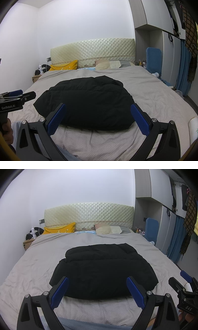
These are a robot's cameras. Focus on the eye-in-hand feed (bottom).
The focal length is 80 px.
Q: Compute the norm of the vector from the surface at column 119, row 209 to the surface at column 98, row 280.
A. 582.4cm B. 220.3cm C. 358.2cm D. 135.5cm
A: D.
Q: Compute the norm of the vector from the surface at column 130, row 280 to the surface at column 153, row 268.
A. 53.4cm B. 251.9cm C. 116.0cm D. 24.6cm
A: A.
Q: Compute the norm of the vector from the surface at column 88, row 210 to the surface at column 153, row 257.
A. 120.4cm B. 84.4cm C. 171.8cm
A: A.
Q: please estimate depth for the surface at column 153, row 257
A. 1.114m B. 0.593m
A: B.
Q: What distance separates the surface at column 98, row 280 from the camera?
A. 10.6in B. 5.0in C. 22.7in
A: A.
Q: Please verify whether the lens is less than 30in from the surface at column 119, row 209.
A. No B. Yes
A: A.
